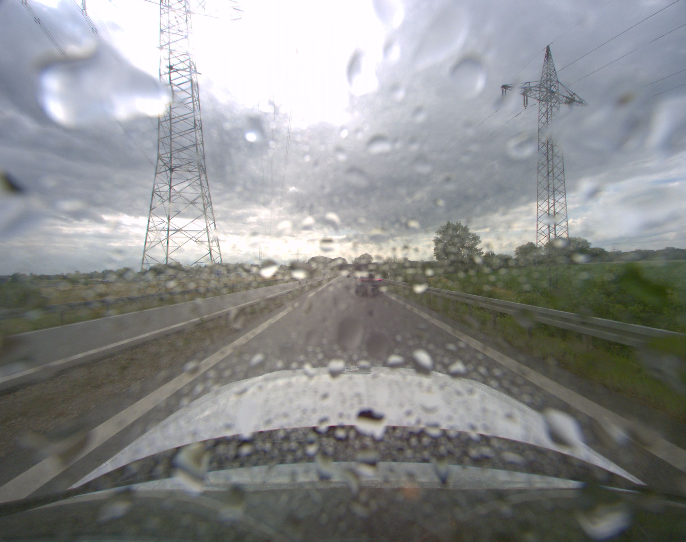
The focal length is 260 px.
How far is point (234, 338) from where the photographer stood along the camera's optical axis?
240 inches

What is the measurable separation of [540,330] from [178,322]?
11.1m

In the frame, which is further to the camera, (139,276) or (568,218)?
(139,276)

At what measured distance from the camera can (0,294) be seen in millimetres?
33801

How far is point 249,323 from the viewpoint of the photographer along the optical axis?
800 cm

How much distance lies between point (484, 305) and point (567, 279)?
2652 millimetres

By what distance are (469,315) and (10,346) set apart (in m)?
12.5

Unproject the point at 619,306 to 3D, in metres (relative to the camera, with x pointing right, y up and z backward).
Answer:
(6.28, -0.85, -5.94)

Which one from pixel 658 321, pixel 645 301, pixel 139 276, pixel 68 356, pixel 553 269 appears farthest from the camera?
pixel 139 276

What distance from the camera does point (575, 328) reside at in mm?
4278

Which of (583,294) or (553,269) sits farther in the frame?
(553,269)

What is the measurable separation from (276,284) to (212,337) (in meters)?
37.3

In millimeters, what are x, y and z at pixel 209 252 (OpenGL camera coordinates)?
(-20827, 2590, -38641)

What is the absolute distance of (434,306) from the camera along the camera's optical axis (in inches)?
422

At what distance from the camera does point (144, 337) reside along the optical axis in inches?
259

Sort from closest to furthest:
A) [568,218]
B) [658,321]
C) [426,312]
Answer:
1. [658,321]
2. [426,312]
3. [568,218]

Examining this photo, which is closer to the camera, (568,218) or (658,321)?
(658,321)

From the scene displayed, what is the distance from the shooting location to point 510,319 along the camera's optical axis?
748 centimetres

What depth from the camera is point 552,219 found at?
1190 inches

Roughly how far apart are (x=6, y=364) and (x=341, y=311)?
804 centimetres

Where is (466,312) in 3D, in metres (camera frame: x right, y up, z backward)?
(4.07, -1.46, -8.76)

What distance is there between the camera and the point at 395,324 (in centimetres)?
718

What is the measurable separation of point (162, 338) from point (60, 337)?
3772mm
